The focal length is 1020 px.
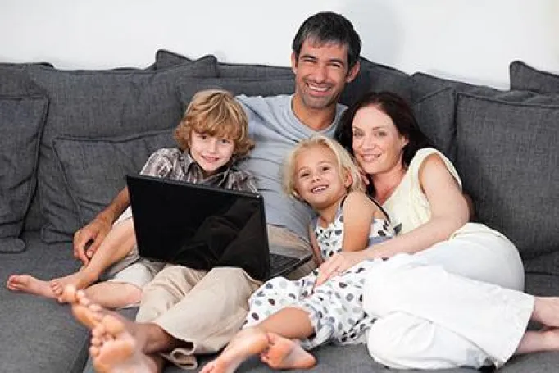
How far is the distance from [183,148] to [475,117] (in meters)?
0.80

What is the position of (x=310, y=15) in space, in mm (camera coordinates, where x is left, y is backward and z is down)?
(-97, -3213, -540)

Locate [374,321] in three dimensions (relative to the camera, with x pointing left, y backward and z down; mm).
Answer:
(-208, -2229, 297)

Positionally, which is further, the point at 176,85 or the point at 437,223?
the point at 176,85

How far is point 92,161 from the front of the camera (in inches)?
111

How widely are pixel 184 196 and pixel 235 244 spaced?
164mm

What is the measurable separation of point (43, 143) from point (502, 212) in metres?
1.30

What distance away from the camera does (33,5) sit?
3291 millimetres

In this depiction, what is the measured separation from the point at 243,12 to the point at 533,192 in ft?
3.71

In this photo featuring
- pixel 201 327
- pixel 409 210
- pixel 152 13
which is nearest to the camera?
pixel 201 327

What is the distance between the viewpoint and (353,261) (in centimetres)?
237

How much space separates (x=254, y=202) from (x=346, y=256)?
0.30 meters

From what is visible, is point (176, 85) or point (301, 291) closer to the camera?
point (301, 291)

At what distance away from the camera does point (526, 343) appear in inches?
86.0

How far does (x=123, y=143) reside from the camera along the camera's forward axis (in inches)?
112

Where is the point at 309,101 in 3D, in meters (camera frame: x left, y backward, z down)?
(-0.08, -2.82, -0.24)

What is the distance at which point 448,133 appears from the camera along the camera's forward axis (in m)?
2.78

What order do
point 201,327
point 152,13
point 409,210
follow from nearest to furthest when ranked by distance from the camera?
point 201,327 < point 409,210 < point 152,13

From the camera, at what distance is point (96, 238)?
265 centimetres

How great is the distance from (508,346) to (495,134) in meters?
0.77

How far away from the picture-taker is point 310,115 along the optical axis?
9.42 feet

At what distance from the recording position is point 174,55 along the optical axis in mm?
3172

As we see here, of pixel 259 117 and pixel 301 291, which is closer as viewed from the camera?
pixel 301 291
